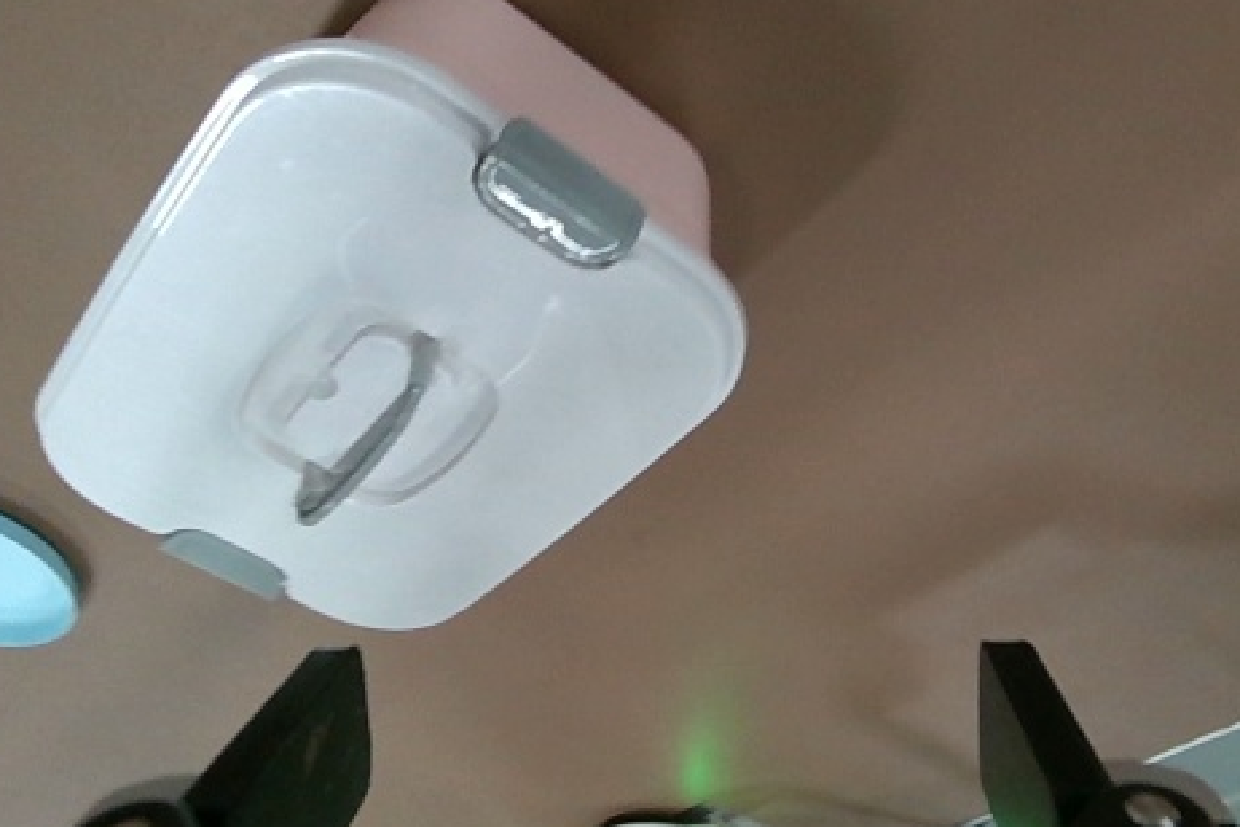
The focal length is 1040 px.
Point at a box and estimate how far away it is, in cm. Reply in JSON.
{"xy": [226, 336], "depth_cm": 45.1}
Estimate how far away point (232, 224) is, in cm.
41.1
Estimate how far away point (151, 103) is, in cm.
55.6
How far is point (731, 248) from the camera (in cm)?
60.1
